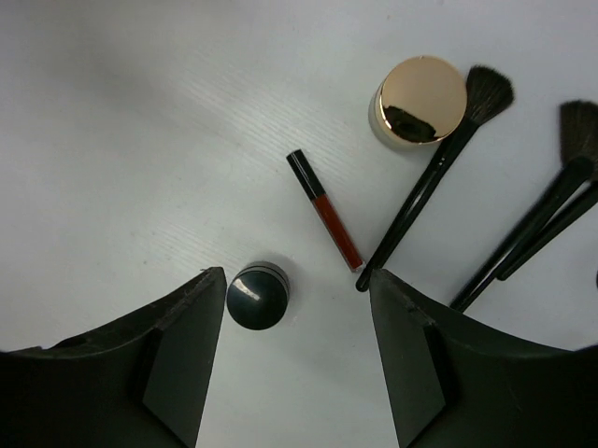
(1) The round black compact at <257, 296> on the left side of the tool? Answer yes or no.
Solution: Yes
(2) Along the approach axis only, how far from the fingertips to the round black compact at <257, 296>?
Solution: 50 millimeters
